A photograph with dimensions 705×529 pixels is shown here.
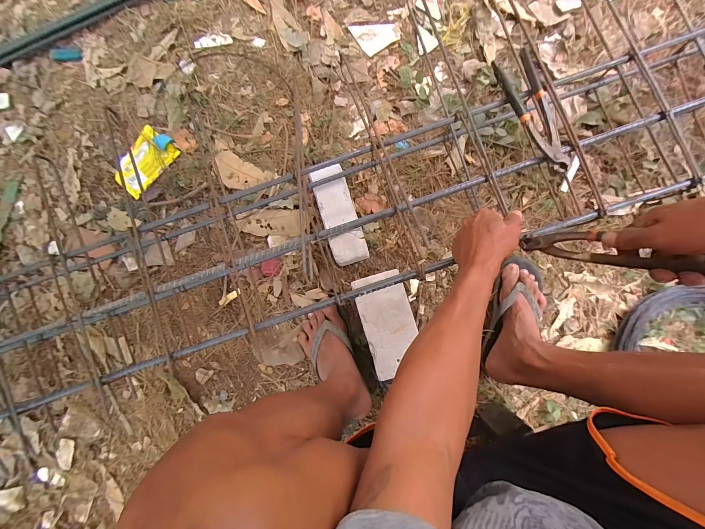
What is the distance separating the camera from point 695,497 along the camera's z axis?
283 mm

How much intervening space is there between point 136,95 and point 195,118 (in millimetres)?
132

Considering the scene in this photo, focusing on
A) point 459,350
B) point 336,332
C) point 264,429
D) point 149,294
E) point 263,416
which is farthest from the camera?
point 336,332

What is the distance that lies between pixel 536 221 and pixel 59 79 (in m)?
1.04

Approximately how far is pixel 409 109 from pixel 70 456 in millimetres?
1034

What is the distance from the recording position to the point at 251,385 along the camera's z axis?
25.69 inches

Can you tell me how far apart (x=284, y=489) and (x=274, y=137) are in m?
0.64

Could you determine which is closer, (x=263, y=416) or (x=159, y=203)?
(x=263, y=416)

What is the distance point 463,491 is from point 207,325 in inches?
21.64

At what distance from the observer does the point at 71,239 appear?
2.108 ft

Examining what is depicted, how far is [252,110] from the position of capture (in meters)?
0.65

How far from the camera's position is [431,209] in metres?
0.64

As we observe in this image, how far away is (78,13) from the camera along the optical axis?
0.62 metres

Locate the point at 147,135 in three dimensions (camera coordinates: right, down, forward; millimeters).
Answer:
(-435, -273, 636)

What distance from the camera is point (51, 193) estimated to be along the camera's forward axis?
0.63m

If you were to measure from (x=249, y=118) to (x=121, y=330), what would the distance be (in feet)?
1.69

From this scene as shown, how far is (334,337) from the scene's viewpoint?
0.60m

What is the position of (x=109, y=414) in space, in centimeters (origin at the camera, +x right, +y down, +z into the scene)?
(-51.2, 31.6, 63.4)

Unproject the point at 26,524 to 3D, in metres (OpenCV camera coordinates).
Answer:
(-0.671, 0.537, 0.620)

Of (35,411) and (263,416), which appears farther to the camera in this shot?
(35,411)

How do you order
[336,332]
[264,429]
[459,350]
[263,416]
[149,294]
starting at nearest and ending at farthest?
[264,429] < [263,416] < [459,350] < [149,294] < [336,332]

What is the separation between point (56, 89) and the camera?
0.63m

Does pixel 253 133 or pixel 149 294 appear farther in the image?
pixel 253 133
